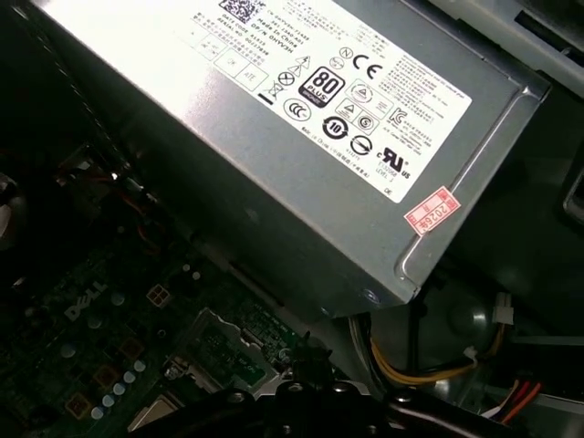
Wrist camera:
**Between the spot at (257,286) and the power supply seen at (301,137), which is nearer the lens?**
the power supply seen at (301,137)

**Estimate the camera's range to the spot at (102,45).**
9.5 centimeters

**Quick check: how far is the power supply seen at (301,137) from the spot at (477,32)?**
6.7 centimeters

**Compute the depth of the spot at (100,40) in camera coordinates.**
9.5 centimeters

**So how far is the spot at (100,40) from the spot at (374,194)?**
8.3 centimeters

